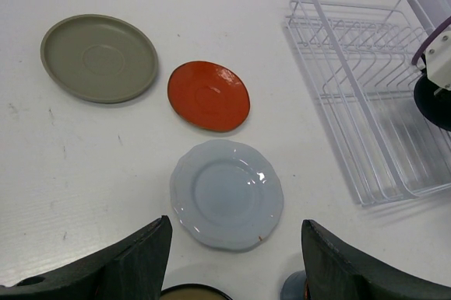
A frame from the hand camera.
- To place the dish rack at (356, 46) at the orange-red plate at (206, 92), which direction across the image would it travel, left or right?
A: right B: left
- B
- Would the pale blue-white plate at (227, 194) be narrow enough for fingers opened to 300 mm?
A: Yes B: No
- A
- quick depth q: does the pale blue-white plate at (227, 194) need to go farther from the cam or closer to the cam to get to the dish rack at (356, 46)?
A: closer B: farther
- B
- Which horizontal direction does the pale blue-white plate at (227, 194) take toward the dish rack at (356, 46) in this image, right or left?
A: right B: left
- A
